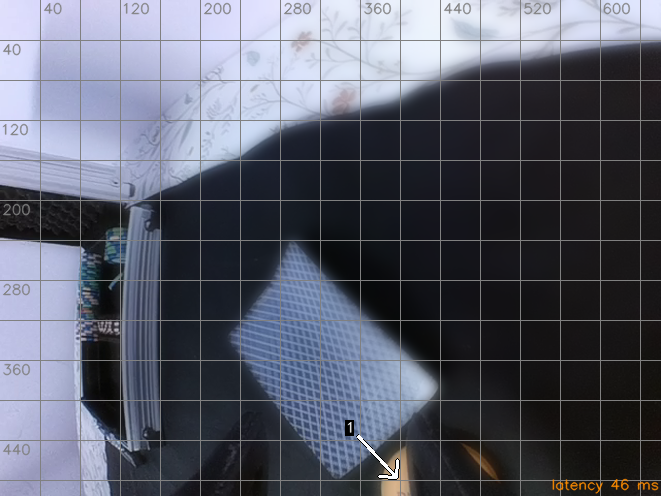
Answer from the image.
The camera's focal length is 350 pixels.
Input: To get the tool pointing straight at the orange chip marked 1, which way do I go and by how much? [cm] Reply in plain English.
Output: Translate 2.3 centimeters to the right and 4.2 centimeters down.
